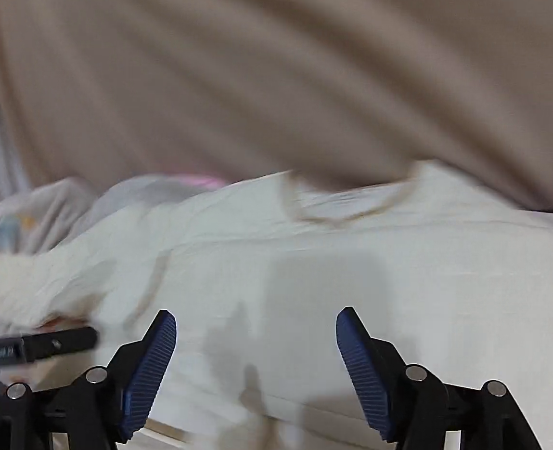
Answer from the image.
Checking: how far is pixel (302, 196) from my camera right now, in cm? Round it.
34 cm
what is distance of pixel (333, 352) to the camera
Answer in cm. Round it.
18 cm
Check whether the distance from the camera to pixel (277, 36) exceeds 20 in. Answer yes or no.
No
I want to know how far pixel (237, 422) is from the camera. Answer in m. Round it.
0.16 m
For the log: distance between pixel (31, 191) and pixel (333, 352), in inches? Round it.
31 in
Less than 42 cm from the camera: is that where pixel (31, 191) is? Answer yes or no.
No
